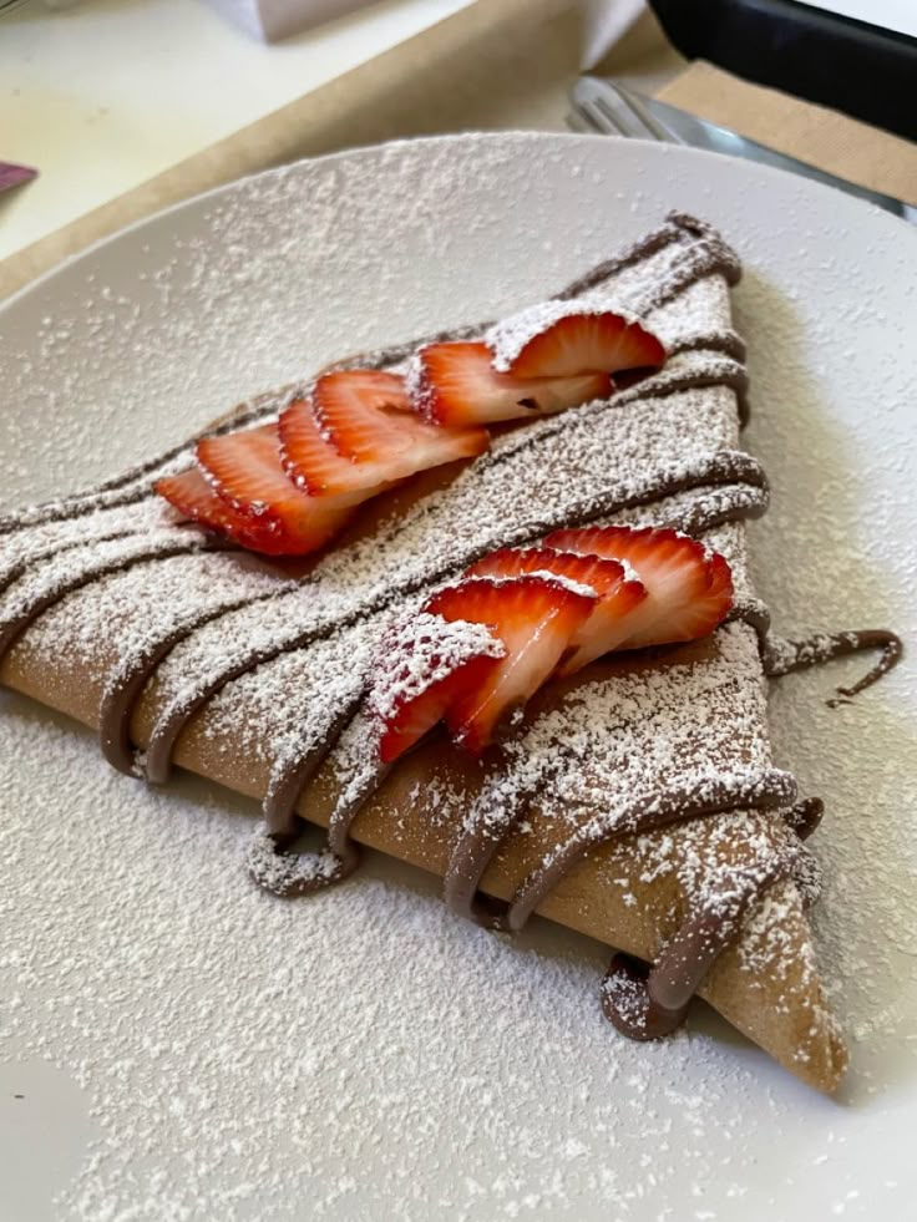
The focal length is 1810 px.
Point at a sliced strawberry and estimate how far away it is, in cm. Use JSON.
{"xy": [491, 390], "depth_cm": 35.2}
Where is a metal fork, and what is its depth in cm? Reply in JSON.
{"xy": [613, 112], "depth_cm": 45.9}
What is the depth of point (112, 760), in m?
0.330
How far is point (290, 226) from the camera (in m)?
0.422
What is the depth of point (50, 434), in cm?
38.5
